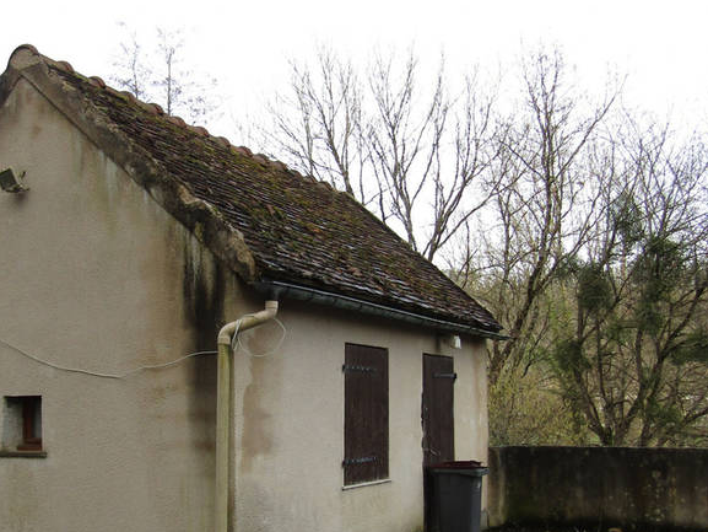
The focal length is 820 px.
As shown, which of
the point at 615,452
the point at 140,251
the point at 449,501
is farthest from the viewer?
the point at 615,452

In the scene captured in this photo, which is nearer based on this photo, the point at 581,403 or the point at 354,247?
the point at 354,247

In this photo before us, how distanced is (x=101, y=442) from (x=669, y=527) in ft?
27.6

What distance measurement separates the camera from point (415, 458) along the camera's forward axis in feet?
31.4

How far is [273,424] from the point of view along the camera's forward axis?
6.81m

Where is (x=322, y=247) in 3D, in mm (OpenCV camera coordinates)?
(-347, -186, 8698)

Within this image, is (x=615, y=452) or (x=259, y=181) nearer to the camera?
(x=259, y=181)

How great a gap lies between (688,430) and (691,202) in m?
4.44

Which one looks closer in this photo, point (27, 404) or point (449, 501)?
point (27, 404)

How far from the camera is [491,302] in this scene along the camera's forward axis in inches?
802

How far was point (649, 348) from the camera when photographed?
57.0 ft

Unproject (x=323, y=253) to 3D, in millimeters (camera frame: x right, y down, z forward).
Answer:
(-324, -118, 8441)

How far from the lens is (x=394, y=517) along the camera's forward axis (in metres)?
8.94

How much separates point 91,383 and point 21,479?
1215mm

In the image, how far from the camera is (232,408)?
249 inches

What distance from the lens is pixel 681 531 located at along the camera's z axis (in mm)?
11601

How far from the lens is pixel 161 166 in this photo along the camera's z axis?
6.96m

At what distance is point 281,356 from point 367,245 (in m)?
4.03

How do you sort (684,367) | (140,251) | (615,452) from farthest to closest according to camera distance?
(684,367) > (615,452) > (140,251)

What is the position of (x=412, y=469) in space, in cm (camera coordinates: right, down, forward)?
(68, 238, 951)

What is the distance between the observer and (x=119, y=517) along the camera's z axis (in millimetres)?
6579

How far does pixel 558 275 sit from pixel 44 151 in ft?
41.5

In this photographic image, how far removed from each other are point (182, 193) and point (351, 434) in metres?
2.94
